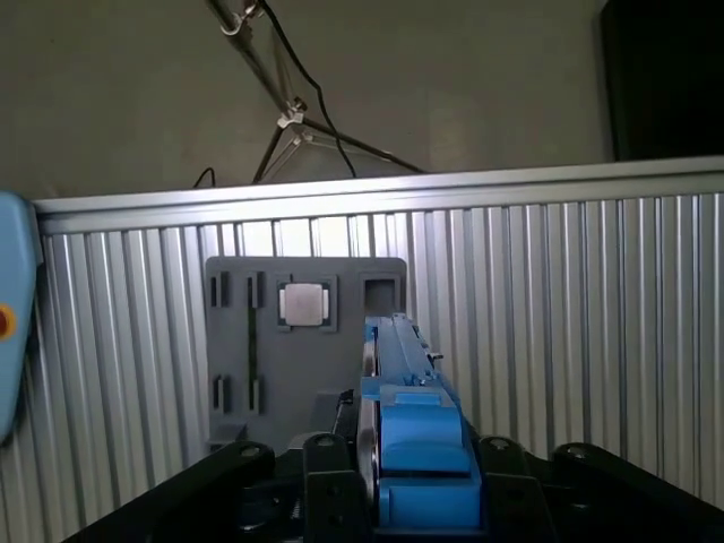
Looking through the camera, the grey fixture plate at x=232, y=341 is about 46.0 centimetres away.
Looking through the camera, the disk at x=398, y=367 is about 15.7 centimetres away.
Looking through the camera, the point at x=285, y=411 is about 46.7 centimetres away.
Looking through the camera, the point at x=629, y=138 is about 115.3 centimetres away.
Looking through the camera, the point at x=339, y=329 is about 46.0 centimetres away.
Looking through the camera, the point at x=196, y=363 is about 47.0 centimetres away.
